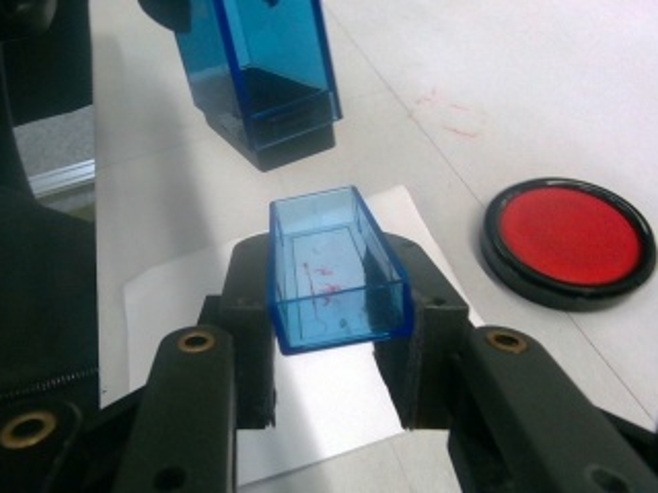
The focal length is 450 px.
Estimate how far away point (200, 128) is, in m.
0.29
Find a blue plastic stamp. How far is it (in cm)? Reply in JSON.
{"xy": [323, 313], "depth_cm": 7.7}
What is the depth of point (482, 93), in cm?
28.2
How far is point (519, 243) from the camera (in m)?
0.20
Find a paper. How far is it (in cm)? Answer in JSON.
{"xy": [334, 411], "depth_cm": 17.3}
